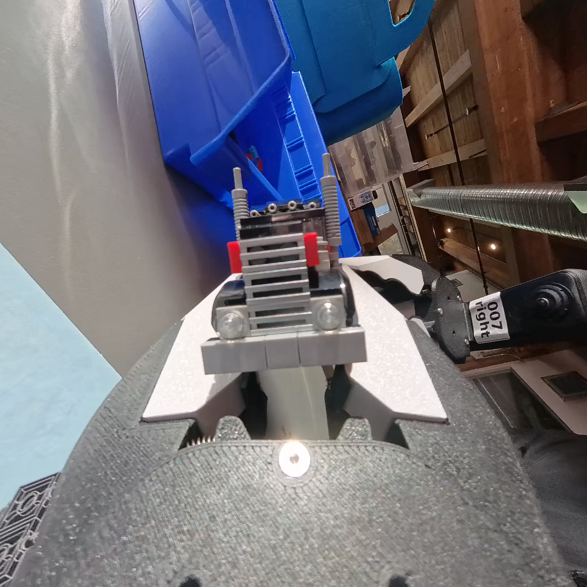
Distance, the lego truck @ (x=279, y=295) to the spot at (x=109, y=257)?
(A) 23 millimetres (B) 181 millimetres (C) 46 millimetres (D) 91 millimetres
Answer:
(D) 91 millimetres
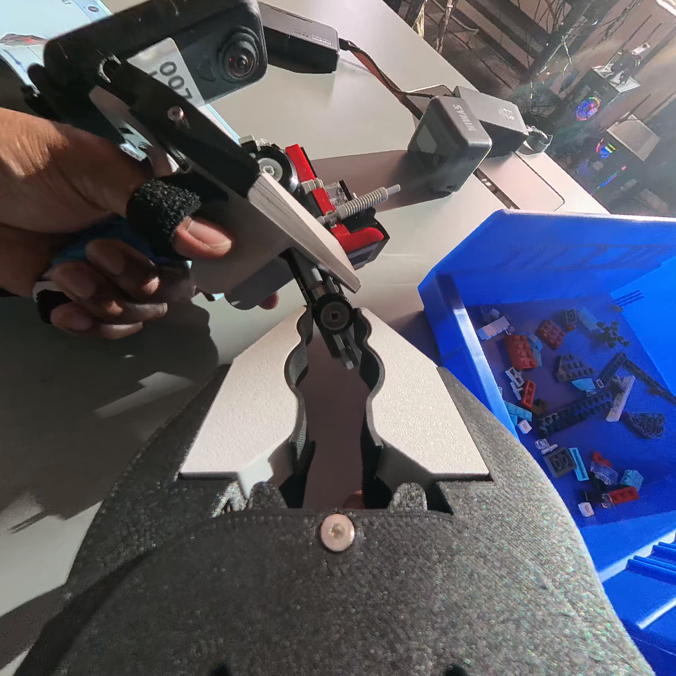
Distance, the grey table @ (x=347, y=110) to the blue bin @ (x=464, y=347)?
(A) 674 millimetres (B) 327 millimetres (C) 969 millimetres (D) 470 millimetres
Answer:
(B) 327 millimetres
